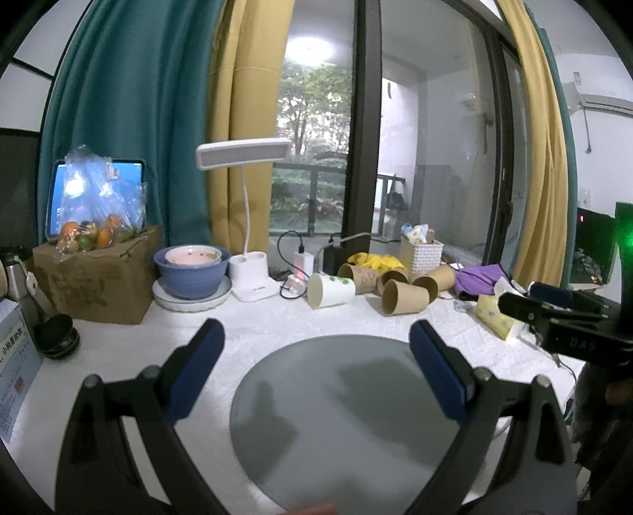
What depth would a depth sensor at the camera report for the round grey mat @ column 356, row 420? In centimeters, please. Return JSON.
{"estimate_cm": 22.3}
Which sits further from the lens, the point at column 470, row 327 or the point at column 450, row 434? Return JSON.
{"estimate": "point at column 470, row 327"}
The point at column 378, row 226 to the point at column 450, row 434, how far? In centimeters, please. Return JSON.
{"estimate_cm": 65.0}
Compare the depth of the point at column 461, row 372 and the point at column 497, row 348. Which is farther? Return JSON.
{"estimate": "point at column 497, row 348"}
